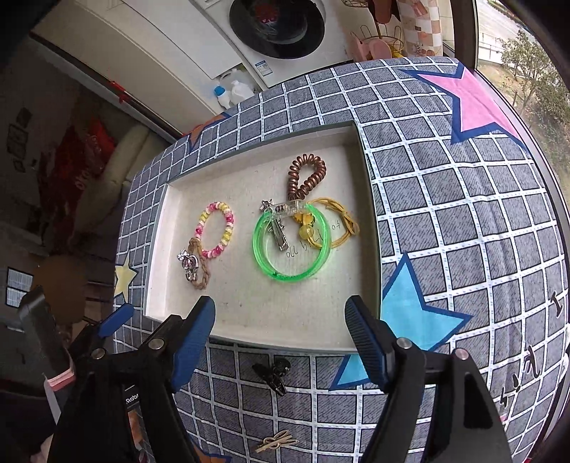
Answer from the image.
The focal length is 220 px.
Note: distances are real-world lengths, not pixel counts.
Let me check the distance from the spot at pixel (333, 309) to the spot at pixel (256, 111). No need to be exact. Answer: 12 inches
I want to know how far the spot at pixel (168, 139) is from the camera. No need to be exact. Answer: 45 inches
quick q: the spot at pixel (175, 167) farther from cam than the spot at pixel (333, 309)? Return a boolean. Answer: True
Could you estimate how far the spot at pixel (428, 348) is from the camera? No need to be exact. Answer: 5 inches
